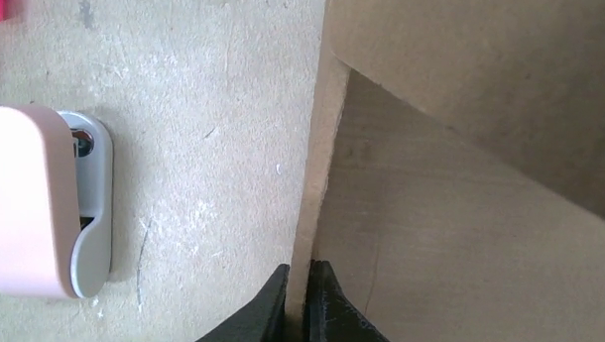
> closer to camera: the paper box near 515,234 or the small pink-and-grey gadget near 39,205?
the small pink-and-grey gadget
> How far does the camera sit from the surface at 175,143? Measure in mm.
~168 mm
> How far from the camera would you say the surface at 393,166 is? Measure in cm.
~16.0 cm
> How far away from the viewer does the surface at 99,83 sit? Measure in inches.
~6.6 in
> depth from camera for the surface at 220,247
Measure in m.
~0.168 m
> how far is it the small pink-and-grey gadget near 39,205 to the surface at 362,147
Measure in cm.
~10.7 cm
